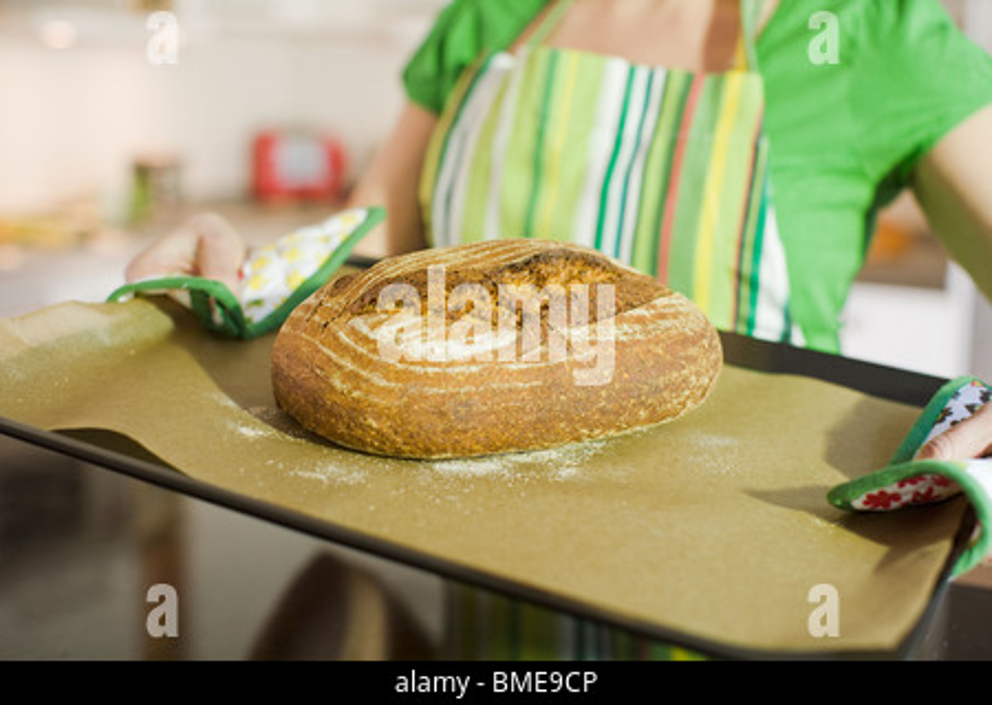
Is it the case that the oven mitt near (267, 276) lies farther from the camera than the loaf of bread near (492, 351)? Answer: Yes.
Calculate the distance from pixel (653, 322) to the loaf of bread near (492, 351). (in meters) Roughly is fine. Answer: 0.10 meters.
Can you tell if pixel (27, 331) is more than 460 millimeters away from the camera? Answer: Yes.
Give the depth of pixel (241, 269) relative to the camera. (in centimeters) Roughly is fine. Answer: 98 centimeters.
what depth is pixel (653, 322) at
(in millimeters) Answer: 842 millimeters.
